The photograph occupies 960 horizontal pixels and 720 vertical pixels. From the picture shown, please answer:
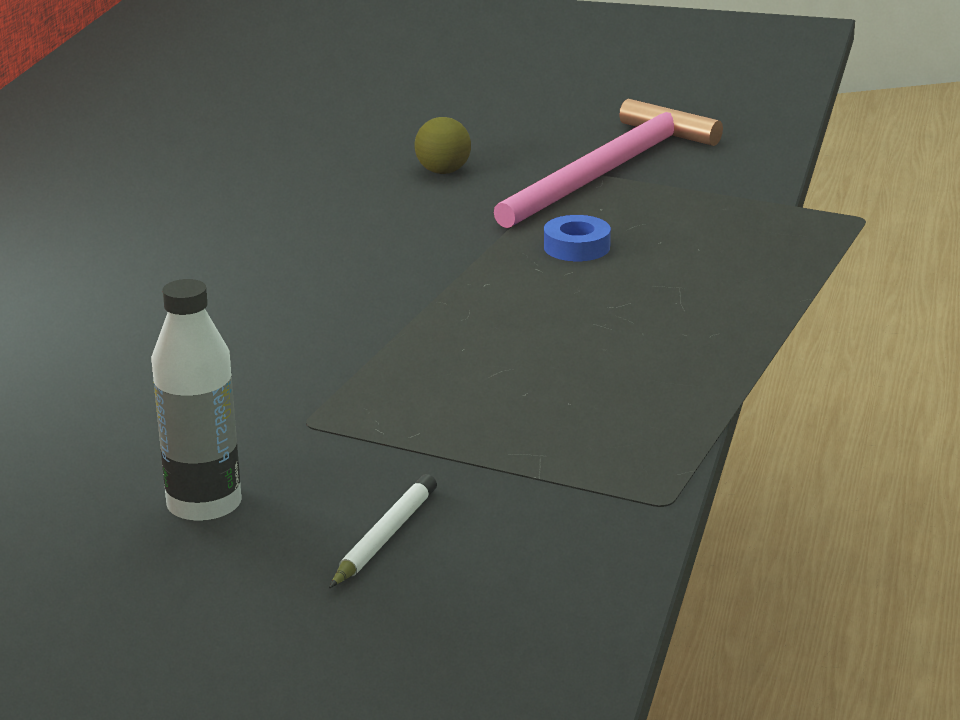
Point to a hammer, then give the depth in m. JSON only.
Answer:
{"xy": [610, 156], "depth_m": 1.967}

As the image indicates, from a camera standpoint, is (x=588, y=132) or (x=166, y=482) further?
(x=588, y=132)

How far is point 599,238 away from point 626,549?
0.48 m

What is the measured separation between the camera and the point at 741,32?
7.748 feet

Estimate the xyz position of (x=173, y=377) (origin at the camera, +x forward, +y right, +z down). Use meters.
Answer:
(1.372, -0.212, 0.012)

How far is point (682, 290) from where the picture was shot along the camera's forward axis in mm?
1744

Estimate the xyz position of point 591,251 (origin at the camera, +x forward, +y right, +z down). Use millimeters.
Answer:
(1798, 101, -99)

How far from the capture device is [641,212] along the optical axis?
1894 millimetres

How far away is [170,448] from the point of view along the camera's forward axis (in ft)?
4.61

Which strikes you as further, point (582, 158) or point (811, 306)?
point (811, 306)

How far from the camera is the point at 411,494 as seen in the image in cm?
142.7

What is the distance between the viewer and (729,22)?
239.5 centimetres

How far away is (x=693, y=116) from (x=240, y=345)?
2.017 feet

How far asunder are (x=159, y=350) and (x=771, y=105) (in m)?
0.98

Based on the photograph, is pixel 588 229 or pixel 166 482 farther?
pixel 588 229

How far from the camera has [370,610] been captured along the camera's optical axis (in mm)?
1324

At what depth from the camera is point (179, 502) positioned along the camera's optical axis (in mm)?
1423

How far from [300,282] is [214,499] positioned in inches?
15.40
